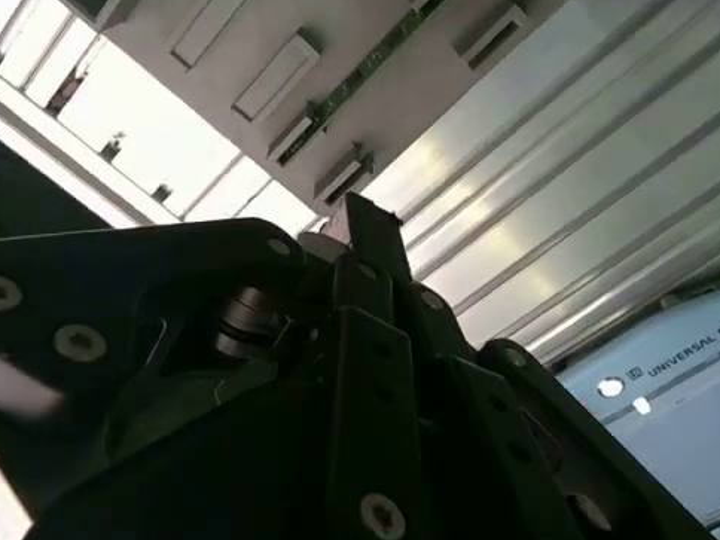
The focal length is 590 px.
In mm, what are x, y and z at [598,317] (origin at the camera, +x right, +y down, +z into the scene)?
(164, 33, 417)

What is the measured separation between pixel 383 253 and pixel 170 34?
22.8 centimetres

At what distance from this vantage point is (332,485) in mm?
67

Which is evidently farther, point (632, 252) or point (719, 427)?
point (719, 427)

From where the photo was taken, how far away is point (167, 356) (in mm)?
100

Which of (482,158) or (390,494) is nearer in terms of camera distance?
(390,494)

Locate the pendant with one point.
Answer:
[705, 409]

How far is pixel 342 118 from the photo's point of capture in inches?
13.12

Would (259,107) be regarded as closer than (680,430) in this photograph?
Yes

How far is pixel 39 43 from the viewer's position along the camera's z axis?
31.7 cm

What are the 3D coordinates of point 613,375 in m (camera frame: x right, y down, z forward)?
(0.167, 0.070, 0.400)

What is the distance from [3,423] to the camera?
7.0 centimetres

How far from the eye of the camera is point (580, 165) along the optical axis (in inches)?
14.10

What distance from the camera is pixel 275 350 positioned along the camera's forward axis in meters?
0.115

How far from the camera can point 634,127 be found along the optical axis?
1.134ft

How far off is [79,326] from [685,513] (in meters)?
0.098

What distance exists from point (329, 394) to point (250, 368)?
3.1 cm

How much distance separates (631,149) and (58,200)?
117.9 centimetres
